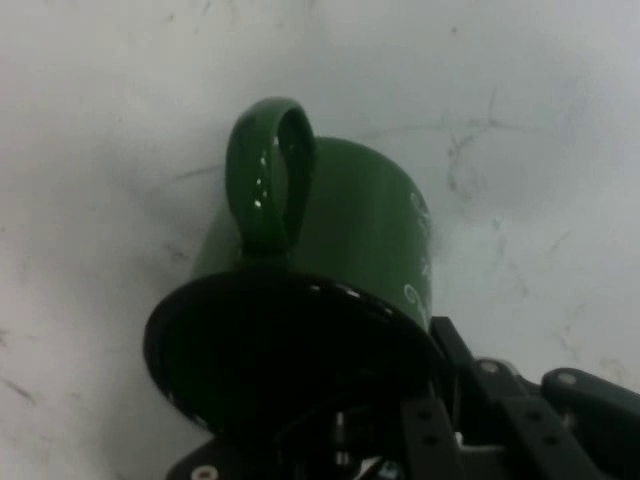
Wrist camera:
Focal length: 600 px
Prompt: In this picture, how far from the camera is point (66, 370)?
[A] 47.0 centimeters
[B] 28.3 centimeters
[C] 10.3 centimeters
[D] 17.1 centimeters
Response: [B] 28.3 centimeters

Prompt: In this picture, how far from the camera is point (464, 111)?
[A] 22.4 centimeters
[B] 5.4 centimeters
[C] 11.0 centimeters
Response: [A] 22.4 centimeters

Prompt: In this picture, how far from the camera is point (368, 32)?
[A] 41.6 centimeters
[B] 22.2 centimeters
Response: [B] 22.2 centimeters

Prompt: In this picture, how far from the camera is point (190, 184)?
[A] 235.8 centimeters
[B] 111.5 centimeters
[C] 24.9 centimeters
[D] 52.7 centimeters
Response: [C] 24.9 centimeters

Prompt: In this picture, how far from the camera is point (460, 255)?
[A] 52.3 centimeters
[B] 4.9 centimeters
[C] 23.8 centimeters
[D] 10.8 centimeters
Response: [C] 23.8 centimeters

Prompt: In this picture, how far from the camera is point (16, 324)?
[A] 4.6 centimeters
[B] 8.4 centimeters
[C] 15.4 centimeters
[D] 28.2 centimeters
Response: [D] 28.2 centimeters

